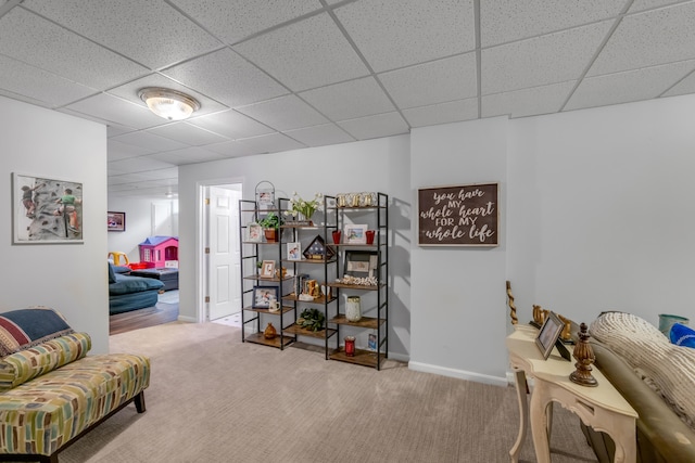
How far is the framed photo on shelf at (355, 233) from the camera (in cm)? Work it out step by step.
Endpoints: (344, 229), (367, 228)
Actual span ≈ 25.6 cm
Span in the image = √((367 − 344)² + (229 − 228)²) = 23 px
Focal length ≈ 300 px
Depth = focal length × actual span / span in the image = 300 × 25.6 / 23 = 333.9 cm
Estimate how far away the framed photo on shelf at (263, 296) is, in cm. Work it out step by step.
Endpoints: (252, 297), (278, 297)
Actual span ≈ 33.1 cm
Span in the image = 278 − 252 = 26 px
Depth = focal length × actual span / span in the image = 300 × 33.1 / 26 = 381.9 cm
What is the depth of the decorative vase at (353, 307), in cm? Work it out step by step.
Endpoints: (352, 295), (353, 322)
Actual span ≈ 28.8 cm
Span in the image = √((353 − 352)² + (322 − 295)²) = 27 px
Depth = focal length × actual span / span in the image = 300 × 28.8 / 27 = 320.0 cm
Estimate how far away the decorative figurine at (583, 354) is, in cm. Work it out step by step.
Endpoints: (581, 322), (590, 387)
Actual span ≈ 28.0 cm
Span in the image = √((590 − 581)² + (387 − 322)²) = 66 px
Depth = focal length × actual span / span in the image = 300 × 28.0 / 66 = 127.3 cm
